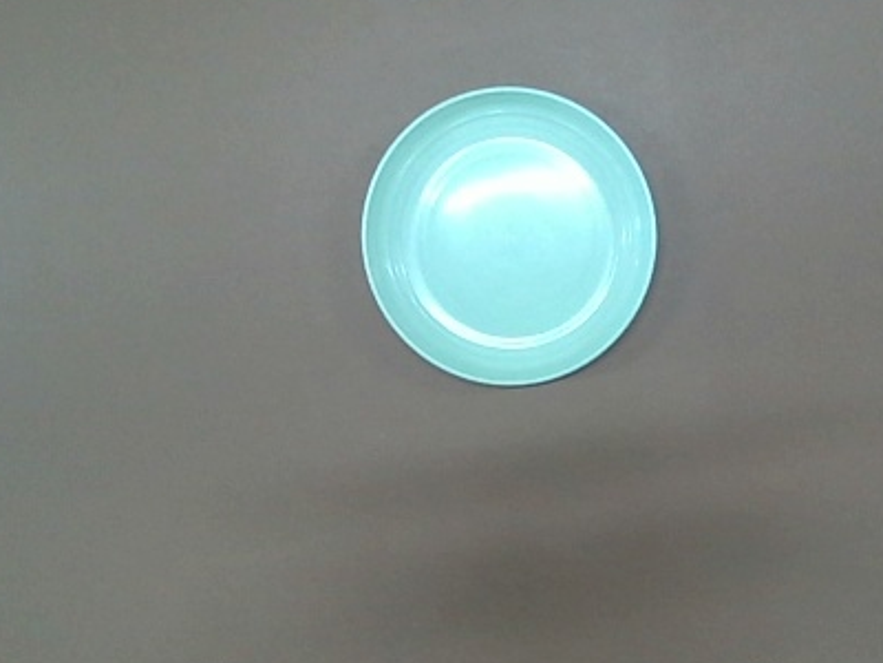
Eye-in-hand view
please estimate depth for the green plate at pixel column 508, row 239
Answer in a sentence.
The green plate at pixel column 508, row 239 has a depth from the camera of 0.585 m.

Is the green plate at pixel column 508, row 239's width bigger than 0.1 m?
yes

